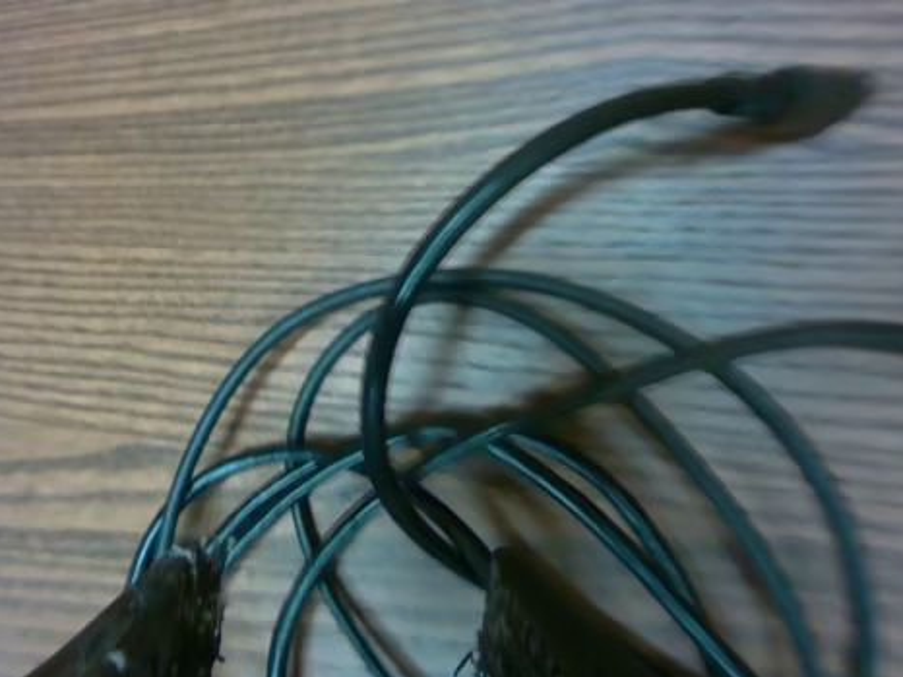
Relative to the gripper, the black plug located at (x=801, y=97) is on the right.
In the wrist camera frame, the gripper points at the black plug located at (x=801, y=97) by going up.
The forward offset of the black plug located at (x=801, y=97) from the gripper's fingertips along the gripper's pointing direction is 7.0 centimetres.
